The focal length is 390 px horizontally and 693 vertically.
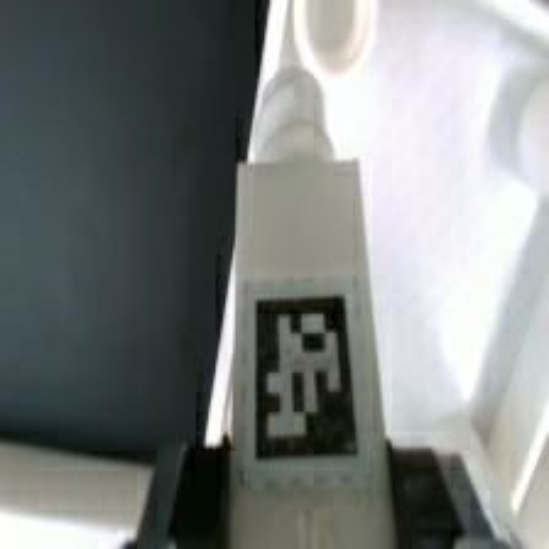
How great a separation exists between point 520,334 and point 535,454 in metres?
0.04

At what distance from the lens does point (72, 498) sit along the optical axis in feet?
0.70

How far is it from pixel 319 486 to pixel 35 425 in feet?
0.71

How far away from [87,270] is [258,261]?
0.512 feet

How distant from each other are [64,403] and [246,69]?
14.8cm

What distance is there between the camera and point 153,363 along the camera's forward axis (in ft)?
0.71

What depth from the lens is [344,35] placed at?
16.4 cm

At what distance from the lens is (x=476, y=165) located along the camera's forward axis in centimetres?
19.3

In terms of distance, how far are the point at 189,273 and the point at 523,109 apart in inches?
6.76

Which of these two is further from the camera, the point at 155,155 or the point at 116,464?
the point at 116,464

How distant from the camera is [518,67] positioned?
0.18m

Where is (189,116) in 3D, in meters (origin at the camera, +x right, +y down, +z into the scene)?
(-0.043, -0.042, 0.188)

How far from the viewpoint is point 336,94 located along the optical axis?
18.5 cm

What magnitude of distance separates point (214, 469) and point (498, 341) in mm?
194

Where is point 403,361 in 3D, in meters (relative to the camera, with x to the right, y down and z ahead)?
(0.070, 0.029, 0.216)

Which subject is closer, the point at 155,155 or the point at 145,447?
the point at 155,155

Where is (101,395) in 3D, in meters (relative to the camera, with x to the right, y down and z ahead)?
(-0.101, 0.040, 0.221)

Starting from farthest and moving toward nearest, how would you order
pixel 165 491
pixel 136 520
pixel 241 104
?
pixel 136 520 > pixel 241 104 > pixel 165 491

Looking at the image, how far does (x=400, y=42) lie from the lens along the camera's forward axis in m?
0.18

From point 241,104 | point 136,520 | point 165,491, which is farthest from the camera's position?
point 136,520

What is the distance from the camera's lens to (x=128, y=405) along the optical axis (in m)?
0.22

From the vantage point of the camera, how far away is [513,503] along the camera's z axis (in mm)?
211

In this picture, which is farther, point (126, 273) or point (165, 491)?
point (126, 273)
